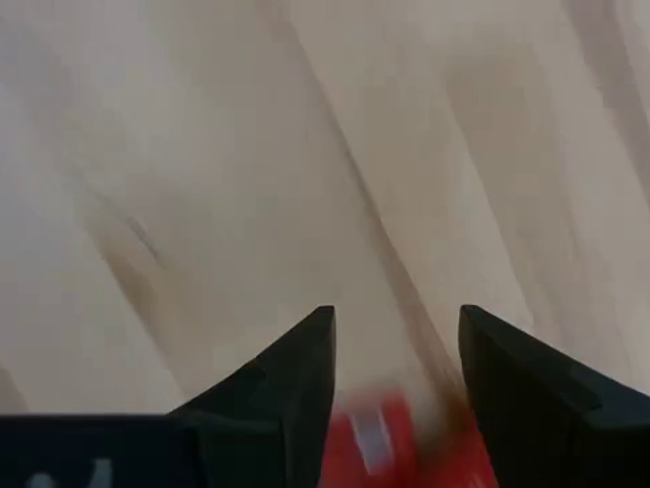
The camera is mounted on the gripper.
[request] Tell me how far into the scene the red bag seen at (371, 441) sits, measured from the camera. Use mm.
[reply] Somewhere near 171 millimetres.
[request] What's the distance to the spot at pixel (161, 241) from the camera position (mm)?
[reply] 151 millimetres or so.
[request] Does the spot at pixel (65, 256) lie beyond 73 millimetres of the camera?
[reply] Yep.
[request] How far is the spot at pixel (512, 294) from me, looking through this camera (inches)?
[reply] Looks like 7.1 inches.
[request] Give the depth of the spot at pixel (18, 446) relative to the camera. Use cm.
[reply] I'd say 3.6 centimetres.
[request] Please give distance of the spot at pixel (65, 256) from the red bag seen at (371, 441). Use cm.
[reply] They're about 12.8 centimetres apart.
